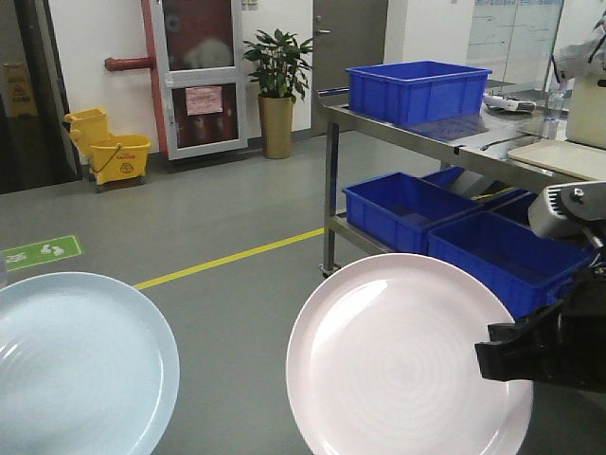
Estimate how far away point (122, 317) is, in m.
0.425
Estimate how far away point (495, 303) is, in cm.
37.1
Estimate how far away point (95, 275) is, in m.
0.419
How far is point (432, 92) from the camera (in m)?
1.727
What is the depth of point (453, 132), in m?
1.677
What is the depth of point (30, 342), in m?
0.389
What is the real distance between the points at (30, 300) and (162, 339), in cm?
11.7
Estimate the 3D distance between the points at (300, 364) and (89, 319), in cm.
19.2
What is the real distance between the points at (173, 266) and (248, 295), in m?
0.494
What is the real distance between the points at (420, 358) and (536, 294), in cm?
115.9
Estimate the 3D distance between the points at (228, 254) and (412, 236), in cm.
116.5
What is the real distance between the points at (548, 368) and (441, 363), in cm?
11.1
